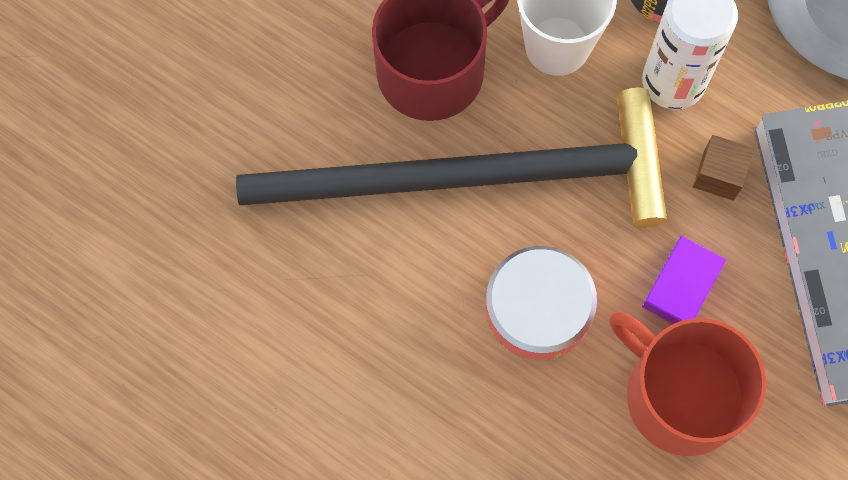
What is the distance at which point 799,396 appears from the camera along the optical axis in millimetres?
1072

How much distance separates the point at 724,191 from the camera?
1.105 meters

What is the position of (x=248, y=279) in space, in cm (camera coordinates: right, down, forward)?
(-14.0, 3.2, 110.4)

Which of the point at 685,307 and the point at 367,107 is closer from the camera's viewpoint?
the point at 685,307

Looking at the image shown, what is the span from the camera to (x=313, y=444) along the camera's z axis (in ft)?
3.497

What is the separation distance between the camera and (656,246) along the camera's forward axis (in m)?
1.107

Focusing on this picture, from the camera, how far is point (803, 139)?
3.608 ft

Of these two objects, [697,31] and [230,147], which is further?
[230,147]

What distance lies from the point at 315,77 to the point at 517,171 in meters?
0.190

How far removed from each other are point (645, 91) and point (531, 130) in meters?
0.097

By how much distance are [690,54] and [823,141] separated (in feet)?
0.491

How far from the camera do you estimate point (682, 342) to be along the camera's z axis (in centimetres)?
108.0

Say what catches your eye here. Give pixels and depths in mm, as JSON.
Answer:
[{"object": "cube", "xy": [723, 167], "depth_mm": 1088}, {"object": "block", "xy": [684, 282], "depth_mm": 1077}]

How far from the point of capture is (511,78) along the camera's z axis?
1149 millimetres

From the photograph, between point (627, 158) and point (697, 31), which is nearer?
point (697, 31)

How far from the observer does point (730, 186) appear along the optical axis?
109.1 centimetres

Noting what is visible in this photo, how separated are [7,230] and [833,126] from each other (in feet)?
2.192

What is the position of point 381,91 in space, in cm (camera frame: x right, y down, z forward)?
(-3.5, -12.3, 114.5)
